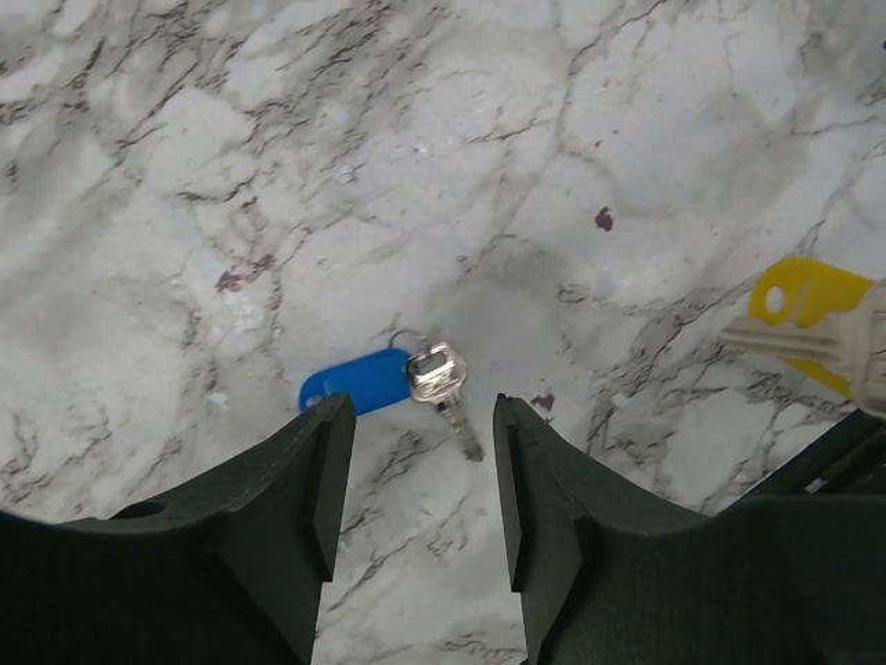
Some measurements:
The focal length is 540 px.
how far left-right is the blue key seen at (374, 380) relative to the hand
left: 0.022 meters

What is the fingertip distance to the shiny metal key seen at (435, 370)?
0.073 meters

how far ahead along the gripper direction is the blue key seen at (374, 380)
0.045 meters

